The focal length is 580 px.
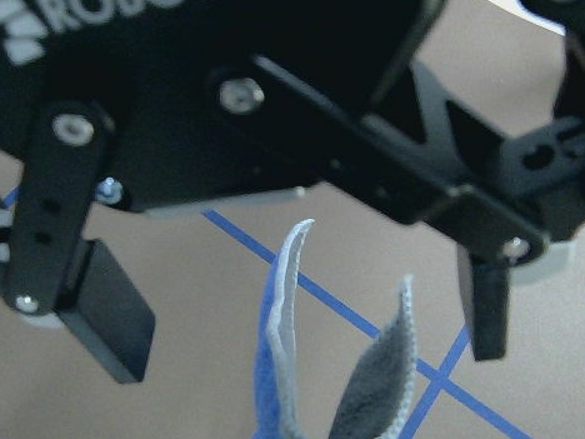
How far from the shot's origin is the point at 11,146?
0.324ft

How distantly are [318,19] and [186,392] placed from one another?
43.2 centimetres

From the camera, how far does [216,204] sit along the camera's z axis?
10.9 centimetres

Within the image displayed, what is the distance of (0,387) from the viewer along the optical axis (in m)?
0.455

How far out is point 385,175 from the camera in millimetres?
94

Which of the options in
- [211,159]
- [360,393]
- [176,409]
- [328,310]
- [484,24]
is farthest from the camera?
[484,24]

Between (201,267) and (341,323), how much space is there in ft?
0.433

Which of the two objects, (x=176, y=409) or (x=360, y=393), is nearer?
(x=360, y=393)

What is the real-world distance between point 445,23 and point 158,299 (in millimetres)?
433

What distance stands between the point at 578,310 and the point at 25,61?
53.8cm

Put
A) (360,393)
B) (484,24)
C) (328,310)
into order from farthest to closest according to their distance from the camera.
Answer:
(484,24) → (328,310) → (360,393)

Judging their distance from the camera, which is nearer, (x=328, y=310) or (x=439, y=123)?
(x=439, y=123)

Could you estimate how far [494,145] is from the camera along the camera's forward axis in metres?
0.112

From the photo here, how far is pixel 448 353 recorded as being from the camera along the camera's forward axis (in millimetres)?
500

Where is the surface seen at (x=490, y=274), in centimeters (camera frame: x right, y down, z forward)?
(3.9, 1.1, 11.6)

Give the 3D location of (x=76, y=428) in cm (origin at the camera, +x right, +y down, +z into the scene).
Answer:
(-17.0, 16.4, 44.9)

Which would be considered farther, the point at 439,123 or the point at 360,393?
the point at 360,393

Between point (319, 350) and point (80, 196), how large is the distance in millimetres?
411

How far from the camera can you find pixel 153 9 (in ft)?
0.260

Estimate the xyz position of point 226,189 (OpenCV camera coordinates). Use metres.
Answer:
(-0.012, -0.006, 0.105)

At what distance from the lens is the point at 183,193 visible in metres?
0.107

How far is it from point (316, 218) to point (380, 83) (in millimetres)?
454

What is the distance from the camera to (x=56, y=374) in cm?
46.3
